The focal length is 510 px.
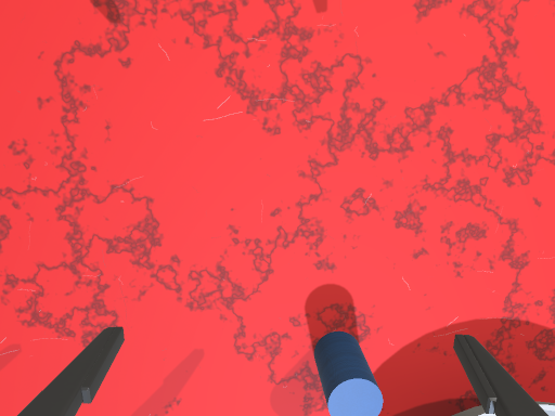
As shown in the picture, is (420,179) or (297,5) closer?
(297,5)

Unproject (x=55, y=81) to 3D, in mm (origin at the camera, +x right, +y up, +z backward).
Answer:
(-104, 59, -239)

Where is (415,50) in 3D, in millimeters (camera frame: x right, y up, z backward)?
(67, 77, -247)

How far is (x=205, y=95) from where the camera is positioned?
245mm

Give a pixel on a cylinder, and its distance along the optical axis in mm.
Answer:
[346, 376], 236 mm

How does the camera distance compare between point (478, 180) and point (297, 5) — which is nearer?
point (297, 5)

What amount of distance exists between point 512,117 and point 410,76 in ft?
0.19

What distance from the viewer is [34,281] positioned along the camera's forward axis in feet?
0.85

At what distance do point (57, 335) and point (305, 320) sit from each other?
13.1cm

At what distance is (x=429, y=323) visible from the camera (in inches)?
11.07

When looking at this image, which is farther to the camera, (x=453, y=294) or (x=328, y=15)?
(x=453, y=294)

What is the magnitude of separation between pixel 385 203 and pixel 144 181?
0.12 meters

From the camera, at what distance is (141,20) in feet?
0.77

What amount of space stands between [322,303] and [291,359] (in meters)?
0.04

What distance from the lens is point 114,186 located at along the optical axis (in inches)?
9.93

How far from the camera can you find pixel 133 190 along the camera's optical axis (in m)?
0.25

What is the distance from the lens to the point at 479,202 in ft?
0.88

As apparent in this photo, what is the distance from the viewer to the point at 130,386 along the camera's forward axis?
0.28m
